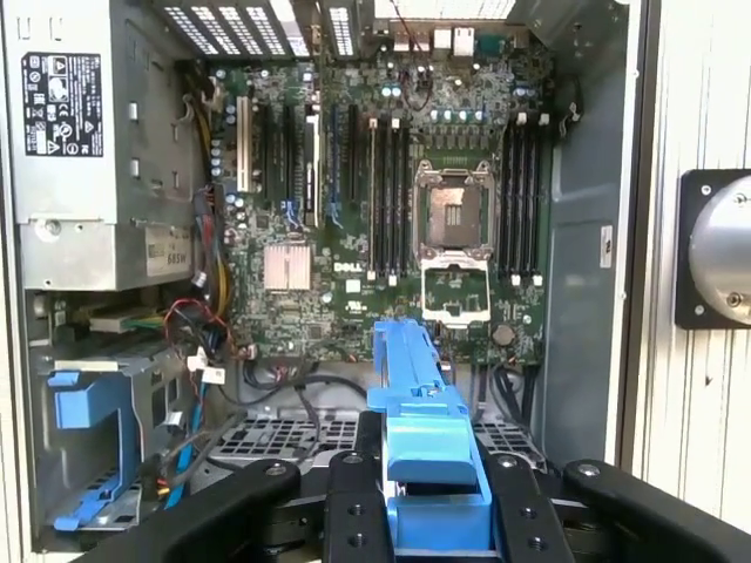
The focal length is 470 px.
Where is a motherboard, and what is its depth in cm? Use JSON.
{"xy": [381, 181], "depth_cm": 44.3}
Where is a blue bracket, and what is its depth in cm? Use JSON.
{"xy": [431, 446], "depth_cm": 10.5}
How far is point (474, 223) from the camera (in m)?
0.45
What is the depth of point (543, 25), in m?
0.36
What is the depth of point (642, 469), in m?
0.50
